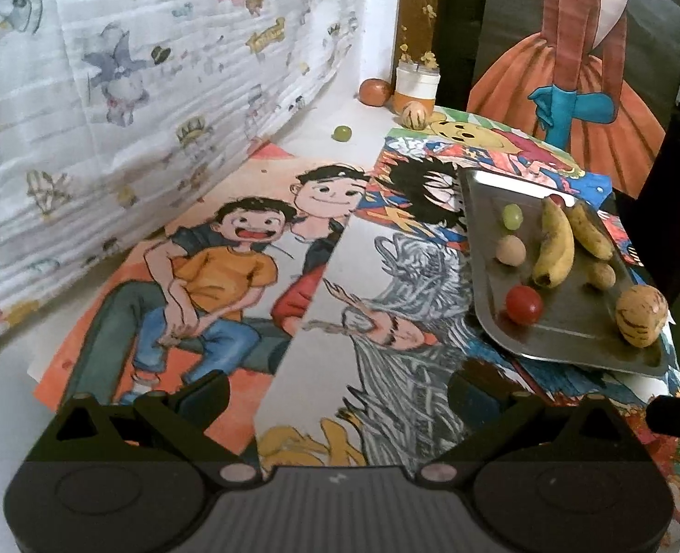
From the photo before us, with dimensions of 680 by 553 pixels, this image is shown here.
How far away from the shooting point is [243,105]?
0.300 m

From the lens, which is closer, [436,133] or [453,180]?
[453,180]

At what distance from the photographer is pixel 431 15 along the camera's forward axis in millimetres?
390

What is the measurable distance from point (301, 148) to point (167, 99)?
0.246 metres

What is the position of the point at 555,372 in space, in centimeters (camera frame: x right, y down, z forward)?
(15.3, 6.6, 20.1)

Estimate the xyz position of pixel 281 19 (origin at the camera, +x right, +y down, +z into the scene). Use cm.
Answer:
(-6.1, -27.8, 28.9)

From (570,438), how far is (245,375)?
166mm

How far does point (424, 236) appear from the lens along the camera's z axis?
29.6 cm

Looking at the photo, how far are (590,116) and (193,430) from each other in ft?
3.382

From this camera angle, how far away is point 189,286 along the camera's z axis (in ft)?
0.764

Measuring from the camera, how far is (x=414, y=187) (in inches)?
14.76

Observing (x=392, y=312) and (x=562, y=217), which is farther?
(x=562, y=217)

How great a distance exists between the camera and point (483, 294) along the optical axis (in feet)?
0.772

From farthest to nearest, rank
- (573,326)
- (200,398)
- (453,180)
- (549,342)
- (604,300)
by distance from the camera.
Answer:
1. (453,180)
2. (604,300)
3. (573,326)
4. (549,342)
5. (200,398)

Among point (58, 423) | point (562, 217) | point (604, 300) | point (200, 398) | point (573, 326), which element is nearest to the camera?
point (58, 423)

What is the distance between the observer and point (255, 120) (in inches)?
13.12

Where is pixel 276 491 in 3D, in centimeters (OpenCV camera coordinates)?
(-1.1, 3.8, 5.2)

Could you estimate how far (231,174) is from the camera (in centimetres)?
34.3

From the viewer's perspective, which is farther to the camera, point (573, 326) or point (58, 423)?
point (573, 326)

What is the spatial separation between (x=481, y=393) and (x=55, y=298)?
0.279m

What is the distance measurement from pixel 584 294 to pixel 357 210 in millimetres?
231

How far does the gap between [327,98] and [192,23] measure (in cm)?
38.9

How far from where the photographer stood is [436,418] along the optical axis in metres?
0.165
